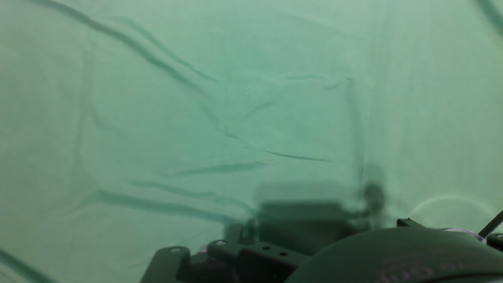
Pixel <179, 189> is 0.00 metres above the table.
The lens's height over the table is 0.42 metres.
